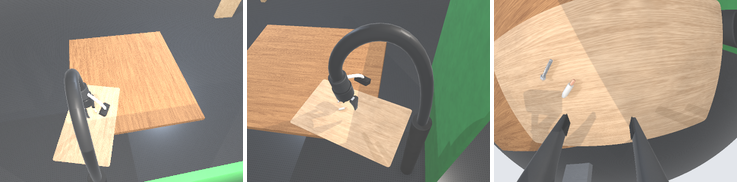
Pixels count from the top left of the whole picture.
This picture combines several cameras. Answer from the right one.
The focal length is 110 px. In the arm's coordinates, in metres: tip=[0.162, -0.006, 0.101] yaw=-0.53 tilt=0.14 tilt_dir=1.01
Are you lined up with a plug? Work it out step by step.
Plug: at (568, 88)
Spot straight below the gripper: (603, 86)
Offset right in the picture ≈ -0.055 m
Offset up in the picture ≈ -0.001 m
Picture right, in the arm's axes = (cos(yaw), sin(yaw)) = (cos(-0.53), sin(-0.53)) = (0.863, -0.506)
Picture up, in the arm's axes = (-sin(yaw), cos(yaw)) = (0.506, 0.863)
Move = offset right * picture right + offset up * picture up = -0.055 * (0.863, -0.506) + (-0.001) * (0.506, 0.863) = (-0.048, 0.027) m
New position = tip + move = (0.162, -0.006) + (-0.048, 0.027) = (0.114, 0.021) m
Length of the move = sqrt((-0.048)^2 + 0.027^2) = 0.055 m
Lined up (within 0.02 m)? 0.055 >= 0.02, so no
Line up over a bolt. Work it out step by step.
Bolt: at (546, 70)
Spot straight below the gripper: (603, 86)
Offset right in the picture ≈ -0.092 m
Offset up in the picture ≈ 0.028 m
Picture right, in the arm's axes = (cos(yaw), sin(yaw)) = (cos(-0.53), sin(-0.53)) = (0.863, -0.506)
Picture up, in the arm's axes = (-sin(yaw), cos(yaw)) = (0.506, 0.863)
Move = offset right * picture right + offset up * picture up = -0.092 * (0.863, -0.506) + 0.028 * (0.506, 0.863) = (-0.065, 0.071) m
New position = tip + move = (0.162, -0.006) + (-0.065, 0.071) = (0.097, 0.065) m
Length of the move = sqrt((-0.065)^2 + 0.071^2) = 0.096 m
Lined up already (within 0.02 m)? 0.096 >= 0.02, so no
